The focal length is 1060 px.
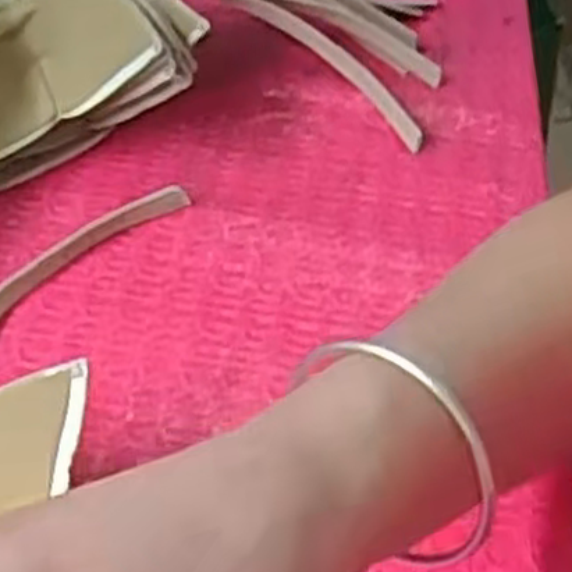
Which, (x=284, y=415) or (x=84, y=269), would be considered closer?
(x=284, y=415)

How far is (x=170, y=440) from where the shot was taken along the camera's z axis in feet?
1.291

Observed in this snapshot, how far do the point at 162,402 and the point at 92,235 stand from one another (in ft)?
0.300

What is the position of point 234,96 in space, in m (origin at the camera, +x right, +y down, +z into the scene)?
(-0.026, -0.095, 0.526)

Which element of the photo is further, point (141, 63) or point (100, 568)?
point (141, 63)

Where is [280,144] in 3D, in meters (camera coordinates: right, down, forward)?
(-0.003, -0.069, 0.511)

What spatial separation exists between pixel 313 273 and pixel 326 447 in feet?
0.799

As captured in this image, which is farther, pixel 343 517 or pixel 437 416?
pixel 437 416

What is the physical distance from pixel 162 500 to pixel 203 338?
0.806ft

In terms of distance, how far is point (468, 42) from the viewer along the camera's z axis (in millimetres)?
575

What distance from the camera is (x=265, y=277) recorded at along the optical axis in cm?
44.8

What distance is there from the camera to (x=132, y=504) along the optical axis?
178 millimetres

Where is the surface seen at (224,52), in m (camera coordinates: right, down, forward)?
(-0.031, -0.117, 0.523)

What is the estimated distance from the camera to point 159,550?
171 millimetres

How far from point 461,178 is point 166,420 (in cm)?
18.8

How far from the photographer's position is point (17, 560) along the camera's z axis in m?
0.163

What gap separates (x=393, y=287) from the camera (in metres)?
0.447

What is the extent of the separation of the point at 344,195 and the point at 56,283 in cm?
13.5

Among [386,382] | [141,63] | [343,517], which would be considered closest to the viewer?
[343,517]

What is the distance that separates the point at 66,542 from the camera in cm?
16.7

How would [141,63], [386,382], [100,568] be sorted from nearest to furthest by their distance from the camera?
[100,568]
[386,382]
[141,63]

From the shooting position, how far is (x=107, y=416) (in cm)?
39.7

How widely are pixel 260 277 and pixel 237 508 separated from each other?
0.877 ft
